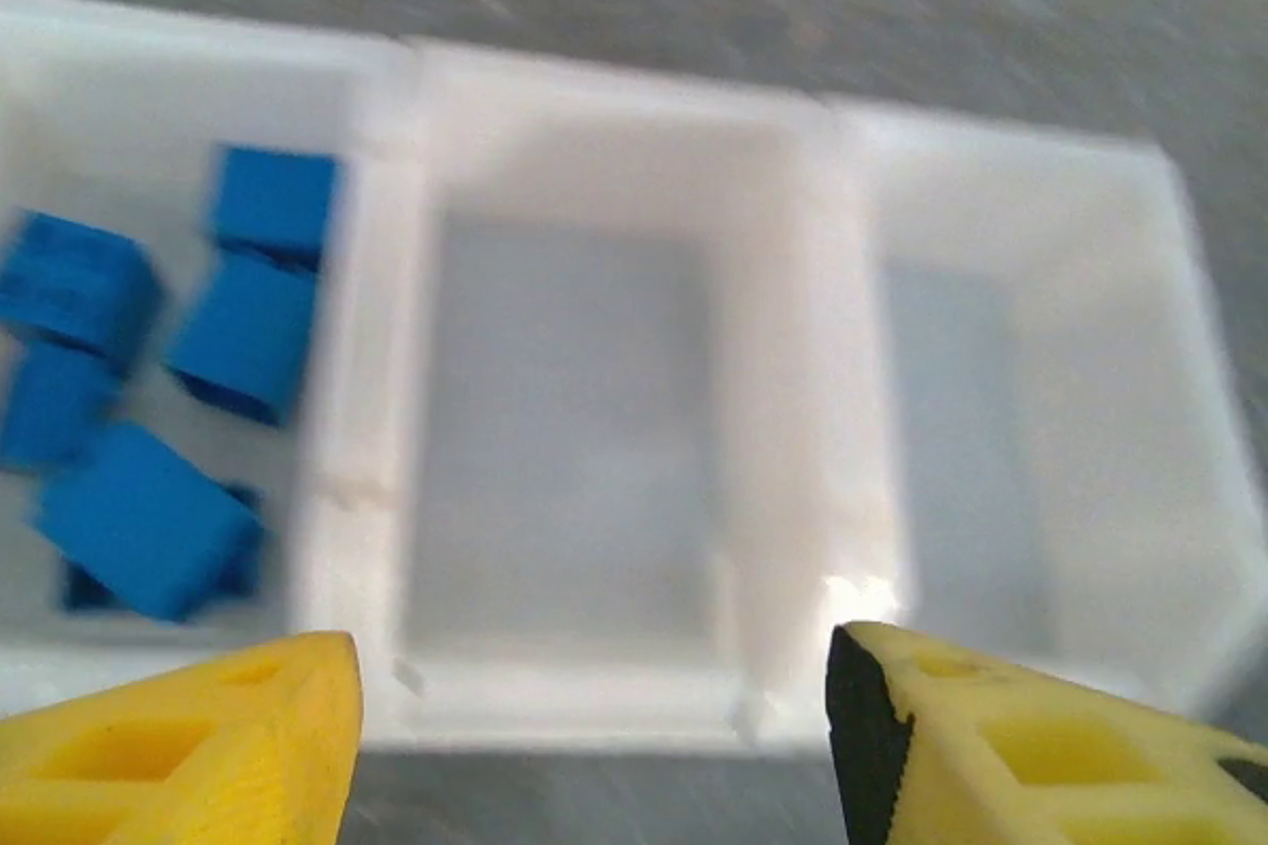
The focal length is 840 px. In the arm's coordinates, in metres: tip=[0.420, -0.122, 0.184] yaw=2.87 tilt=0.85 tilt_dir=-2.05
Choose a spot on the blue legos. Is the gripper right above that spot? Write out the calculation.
Blue legos: pixel (58, 405)
Where the gripper would land: (478, 679)
Gap right in the image ≈ -0.113 m
Gap up in the image ≈ 0.068 m
Image right, in the arm's axes = (cos(yaw), sin(yaw)) = (cos(2.87), sin(2.87)) = (-0.963, 0.268)
Image up, in the arm's axes = (-sin(yaw), cos(yaw)) = (-0.268, -0.963)
Move = gap right * image right + gap up * image up = -0.113 * (-0.963, 0.268) + 0.068 * (-0.268, -0.963) = (0.091, -0.096) m
Goal = tip + move = (0.420, -0.122) + (0.091, -0.096) = (0.511, -0.218) m
Distance to move = sqrt(0.091^2 + (-0.096)^2) = 0.132 m
Lined up (within 0.02 m)? 0.132 >= 0.02, so no
